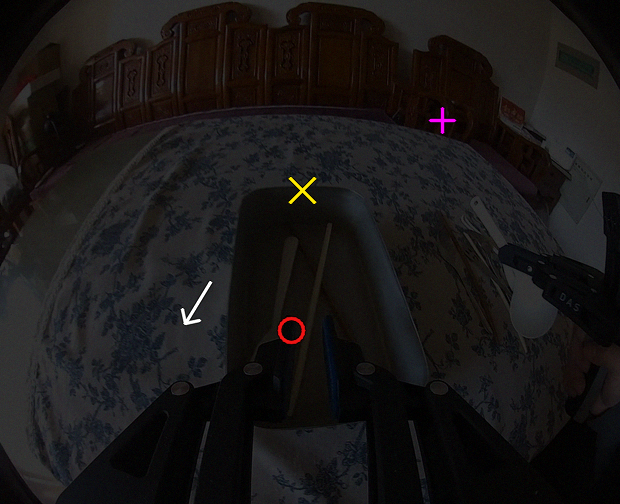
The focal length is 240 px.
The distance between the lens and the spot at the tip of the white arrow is 18.9 centimeters.
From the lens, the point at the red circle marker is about 10.9 centimeters away.
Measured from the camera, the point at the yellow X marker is 23.7 centimeters away.
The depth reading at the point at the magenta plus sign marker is 65.4 centimeters.
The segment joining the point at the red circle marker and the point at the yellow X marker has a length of 16.7 centimeters.
